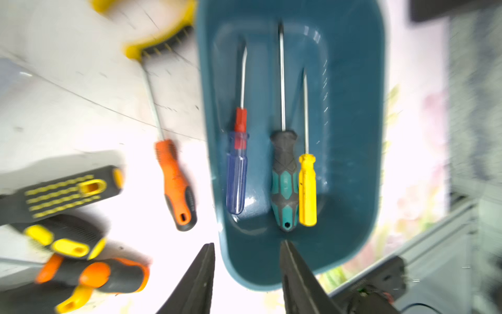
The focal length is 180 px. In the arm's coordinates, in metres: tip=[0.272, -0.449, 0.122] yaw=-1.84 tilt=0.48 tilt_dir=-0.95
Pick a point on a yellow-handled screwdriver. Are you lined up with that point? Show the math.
Yellow-handled screwdriver: pixel (307, 196)
Going straight down, the gripper lands at: (219, 193)
Error right in the image ~ 0.090 m
Error up in the image ~ -0.004 m
Image right, in the arm's axes = (cos(yaw), sin(yaw)) = (cos(-1.84), sin(-1.84)) = (-0.266, -0.964)
Image up, in the arm's axes = (-sin(yaw), cos(yaw)) = (0.964, -0.266)
Move = error right * image right + error up * image up = 0.090 * (-0.266, -0.964) + (-0.004) * (0.964, -0.266) = (-0.028, -0.086) m
New position = tip + move = (0.272, -0.449) + (-0.028, -0.086) = (0.244, -0.535) m
Distance to move = sqrt((-0.028)**2 + (-0.086)**2) = 0.090 m
Lined up (within 0.02 m)? 0.090 >= 0.02, so no
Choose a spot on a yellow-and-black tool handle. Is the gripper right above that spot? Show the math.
Yellow-and-black tool handle: pixel (40, 201)
Going straight down, the gripper lands at: (219, 193)
Error right in the image ~ -0.132 m
Error up in the image ~ 0.015 m (measured parallel to the ground, though from here the point appears below the landing spot)
Image right, in the arm's axes = (cos(yaw), sin(yaw)) = (cos(-1.84), sin(-1.84)) = (-0.266, -0.964)
Image up, in the arm's axes = (-sin(yaw), cos(yaw)) = (0.964, -0.266)
Move = error right * image right + error up * image up = -0.132 * (-0.266, -0.964) + 0.015 * (0.964, -0.266) = (0.050, 0.123) m
New position = tip + move = (0.272, -0.449) + (0.050, 0.123) = (0.322, -0.326) m
Distance to move = sqrt(0.050**2 + 0.123**2) = 0.133 m
Lined up (within 0.02 m)? 0.133 >= 0.02, so no
